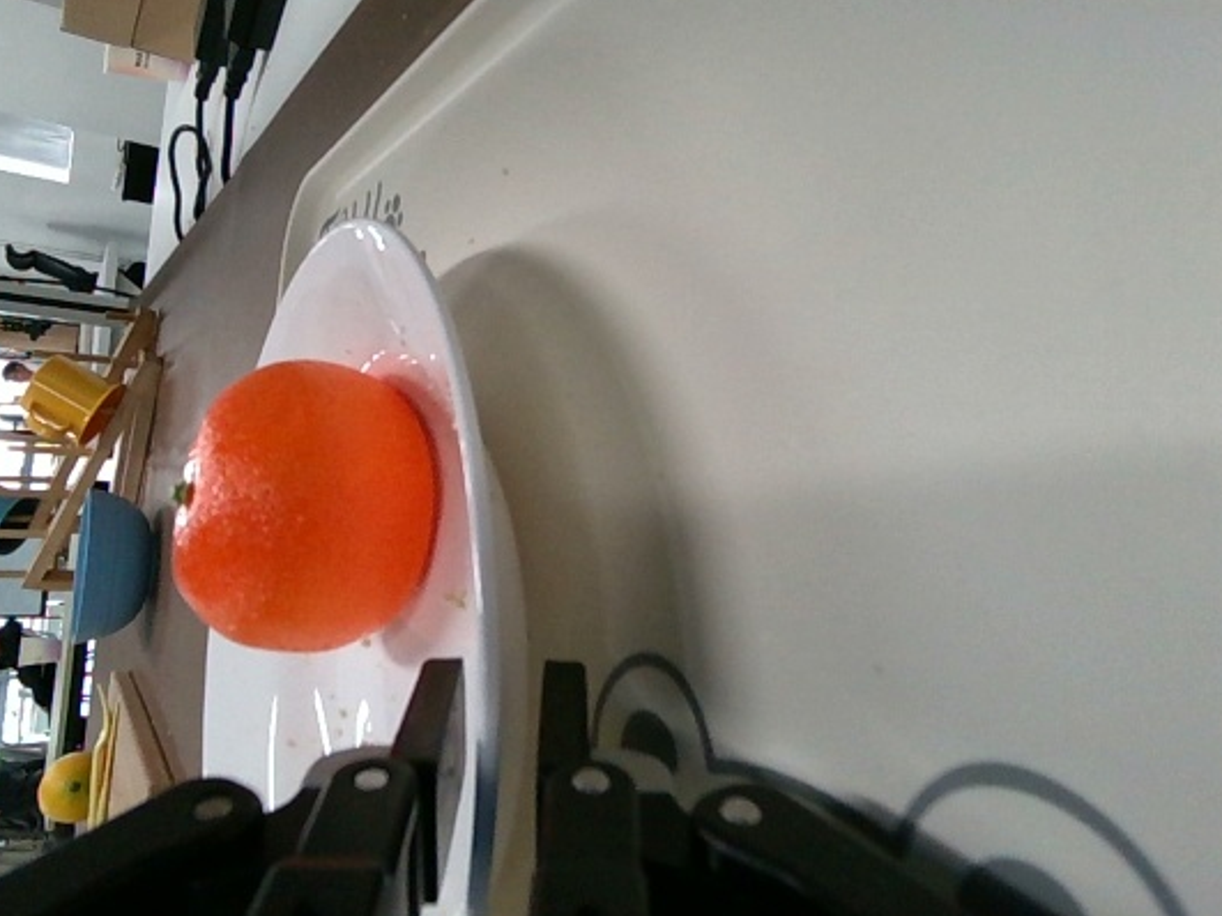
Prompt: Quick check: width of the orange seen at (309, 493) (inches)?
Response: Approximately 2.4 in

